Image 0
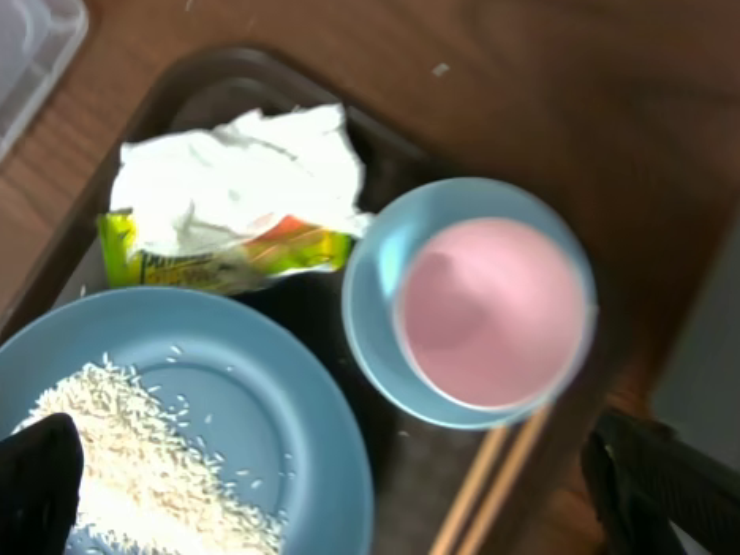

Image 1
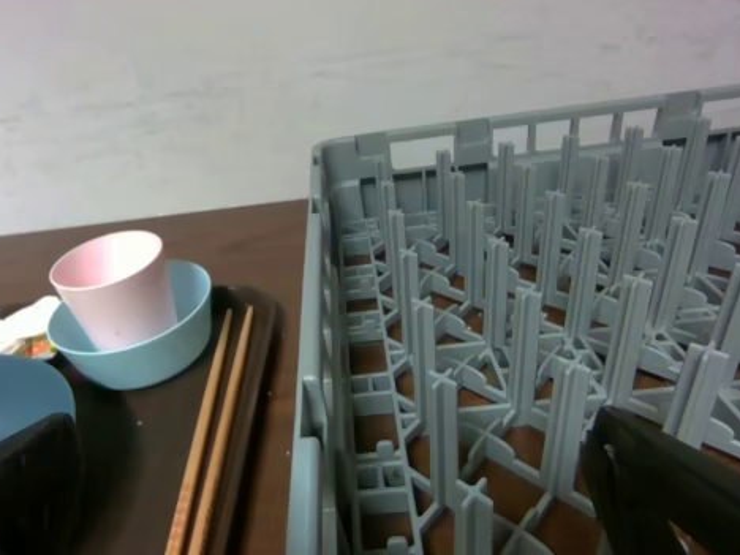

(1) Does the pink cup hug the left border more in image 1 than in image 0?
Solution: yes
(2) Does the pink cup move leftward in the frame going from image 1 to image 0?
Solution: no
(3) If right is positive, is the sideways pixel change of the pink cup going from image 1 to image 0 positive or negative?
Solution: positive
